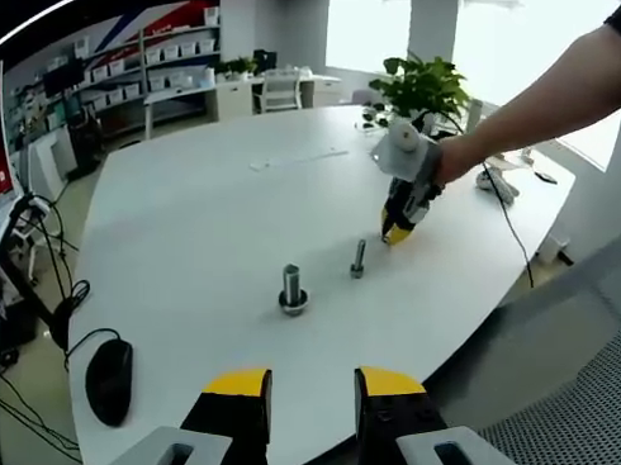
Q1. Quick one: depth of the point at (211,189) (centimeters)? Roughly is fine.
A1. 59 centimeters

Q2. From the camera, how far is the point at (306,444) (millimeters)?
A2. 197 millimeters

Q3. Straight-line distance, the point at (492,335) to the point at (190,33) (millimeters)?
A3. 4984 millimeters

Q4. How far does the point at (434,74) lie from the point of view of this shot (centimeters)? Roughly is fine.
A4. 78 centimeters

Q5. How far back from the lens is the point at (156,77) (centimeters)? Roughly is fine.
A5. 322 centimeters

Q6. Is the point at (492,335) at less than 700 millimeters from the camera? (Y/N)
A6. Y

